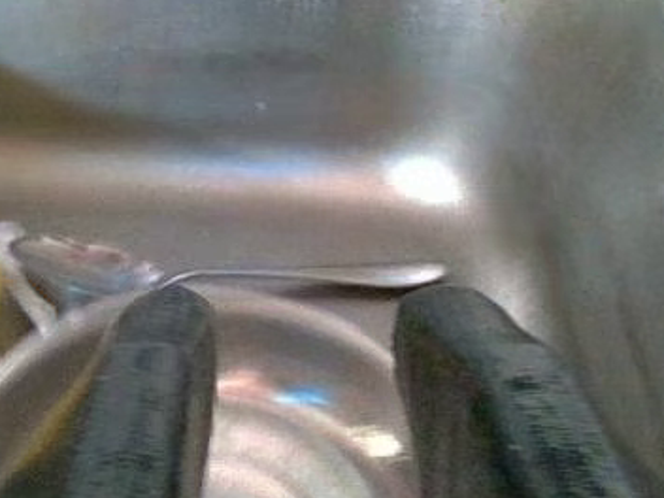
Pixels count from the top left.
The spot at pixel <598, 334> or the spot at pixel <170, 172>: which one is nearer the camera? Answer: The spot at pixel <598, 334>.
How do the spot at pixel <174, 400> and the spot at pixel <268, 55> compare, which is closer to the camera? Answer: The spot at pixel <174, 400>.
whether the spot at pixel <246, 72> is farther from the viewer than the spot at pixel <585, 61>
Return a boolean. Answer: True
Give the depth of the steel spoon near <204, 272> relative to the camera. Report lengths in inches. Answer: 13 inches.
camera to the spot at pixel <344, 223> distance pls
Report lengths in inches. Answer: 13 inches.
